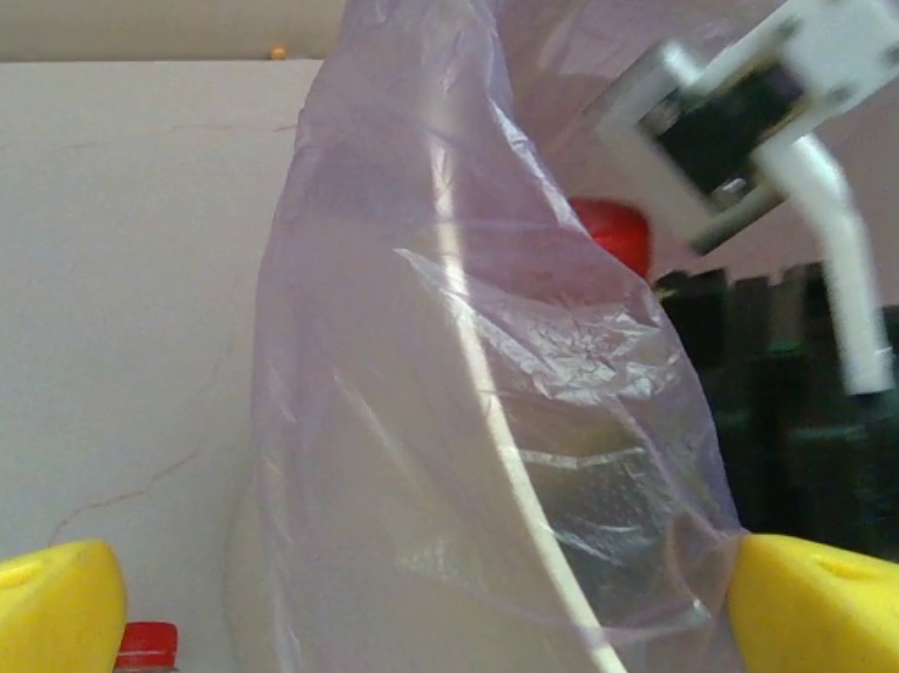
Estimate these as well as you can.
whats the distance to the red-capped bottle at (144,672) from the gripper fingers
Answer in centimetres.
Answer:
24.5 cm from the fingertips.
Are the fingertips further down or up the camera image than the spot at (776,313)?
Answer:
The fingertips are further down in the camera image.
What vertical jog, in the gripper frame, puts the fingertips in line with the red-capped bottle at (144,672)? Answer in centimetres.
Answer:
It's 18.1 cm down in the gripper's frame.
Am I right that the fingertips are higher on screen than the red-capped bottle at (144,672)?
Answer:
Yes.
